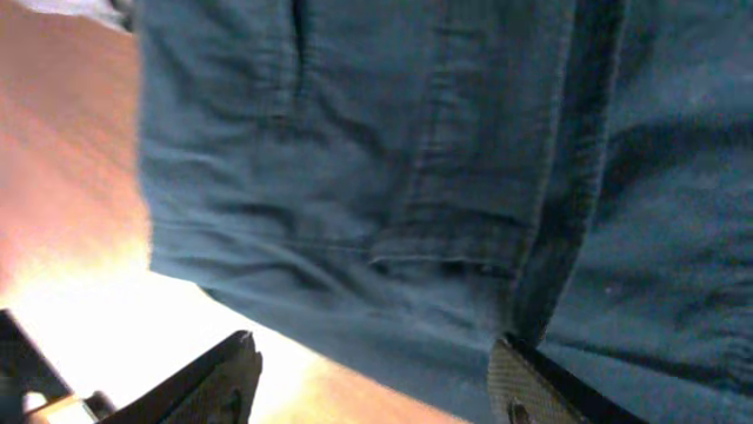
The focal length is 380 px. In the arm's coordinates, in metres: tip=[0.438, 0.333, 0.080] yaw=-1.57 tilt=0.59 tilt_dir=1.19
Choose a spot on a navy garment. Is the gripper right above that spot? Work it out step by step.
Navy garment: at (448, 171)
Going straight down, the gripper lands at: (427, 301)
Error right in the picture ≈ -0.001 m
Error up in the picture ≈ 0.040 m
Picture right, in the arm's axes = (cos(yaw), sin(yaw)) = (cos(-1.57), sin(-1.57)) = (0.001, -1.000)
Picture up, in the arm's axes = (-sin(yaw), cos(yaw)) = (1.000, 0.001)
Move = error right × picture right + error up × picture up = -0.001 × (0.001, -1.000) + 0.040 × (1.000, 0.001) = (0.040, 0.001) m
New position = tip + move = (0.438, 0.333) + (0.040, 0.001) = (0.478, 0.334) m
Length of the move = √(0.040² + 0.001²) = 0.040 m
Lined up (within 0.02 m)? 0.040 ≥ 0.02, so no
